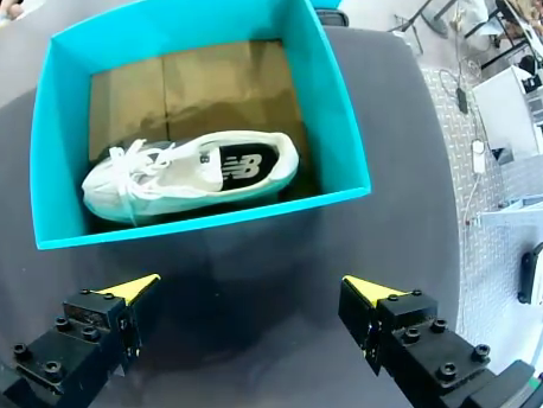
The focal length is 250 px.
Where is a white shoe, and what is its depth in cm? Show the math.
Location: (192, 176)
Edge pixels: (183, 141), (197, 209)
Size in the image = sqrt((197 - 183)^2 + (209 - 141)^2) = 69 px
Real size: about 7.6 cm
Depth = focal length * real size / size in the image = 250 * 7.6 / 69 = 27.5 cm
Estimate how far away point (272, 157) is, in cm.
29.2
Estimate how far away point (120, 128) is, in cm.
35.1
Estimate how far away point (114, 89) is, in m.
0.35
